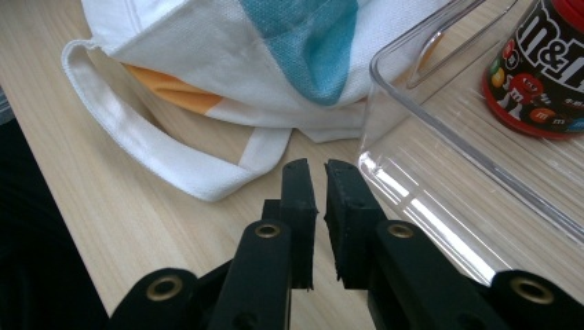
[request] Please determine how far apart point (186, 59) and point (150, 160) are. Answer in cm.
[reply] 5.8 cm
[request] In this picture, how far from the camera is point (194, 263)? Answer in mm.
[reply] 151 mm
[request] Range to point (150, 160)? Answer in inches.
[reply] 6.1 in
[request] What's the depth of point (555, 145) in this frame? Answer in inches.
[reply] 6.4 in
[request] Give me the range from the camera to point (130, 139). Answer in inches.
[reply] 6.2 in
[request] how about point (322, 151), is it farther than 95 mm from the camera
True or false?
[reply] true
